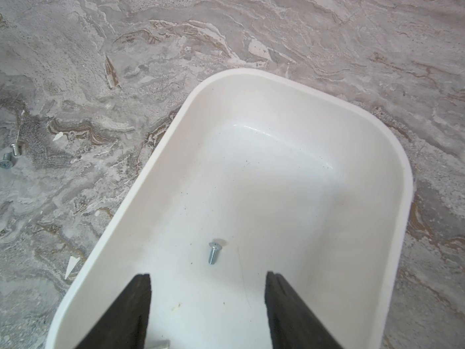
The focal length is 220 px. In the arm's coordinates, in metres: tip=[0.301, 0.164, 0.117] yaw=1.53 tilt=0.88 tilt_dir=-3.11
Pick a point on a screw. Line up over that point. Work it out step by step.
Screw: at (216, 247)
Spot straight below the gripper: (221, 274)
Gap right in the picture ~ -0.004 m
Gap up in the picture ~ 0.020 m
Picture right, in the arm's axes = (cos(yaw), sin(yaw)) = (cos(1.53), sin(1.53)) = (0.041, 0.999)
Picture up, in the arm's axes = (-sin(yaw), cos(yaw)) = (-0.999, 0.041)
Move = gap right * picture right + gap up * picture up = -0.004 * (0.041, 0.999) + 0.020 * (-0.999, 0.041) = (-0.020, -0.003) m
Target = tip + move = (0.301, 0.164) + (-0.020, -0.003) = (0.281, 0.161) m
Distance to move = sqrt((-0.020)**2 + (-0.003)**2) = 0.02022 m
Lined up before the move (within 0.02 m)? 0.02022 >= 0.02, so no
